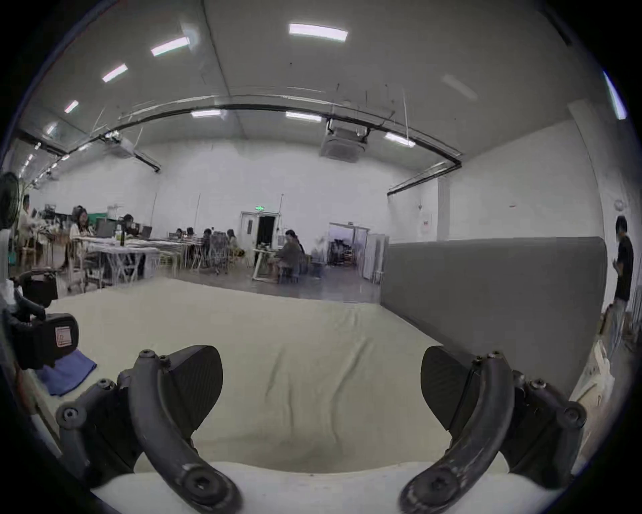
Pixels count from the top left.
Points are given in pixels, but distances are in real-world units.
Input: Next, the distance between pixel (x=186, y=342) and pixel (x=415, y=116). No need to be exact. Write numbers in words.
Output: Six hundred seventy-seven centimetres.
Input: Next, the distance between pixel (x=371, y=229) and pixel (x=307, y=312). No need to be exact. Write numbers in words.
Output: Seven hundred twelve centimetres.
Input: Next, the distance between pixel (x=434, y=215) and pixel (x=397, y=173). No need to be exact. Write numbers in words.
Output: Two hundred fifty-eight centimetres.
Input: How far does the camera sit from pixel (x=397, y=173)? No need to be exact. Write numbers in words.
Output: Seven hundred seventy-nine centimetres.
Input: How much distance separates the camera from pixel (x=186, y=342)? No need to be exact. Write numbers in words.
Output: Fifty-three centimetres.
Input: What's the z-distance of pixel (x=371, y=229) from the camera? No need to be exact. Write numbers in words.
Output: Seven hundred seventy-four centimetres.
